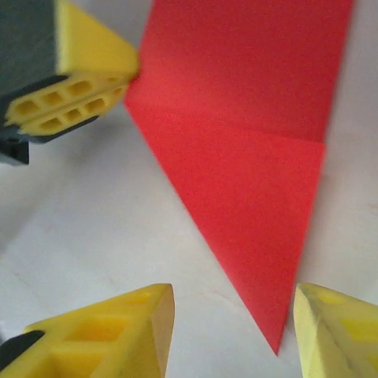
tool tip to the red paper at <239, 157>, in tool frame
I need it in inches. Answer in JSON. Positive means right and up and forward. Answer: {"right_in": 0.1, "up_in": 0.7, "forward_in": 2.9}
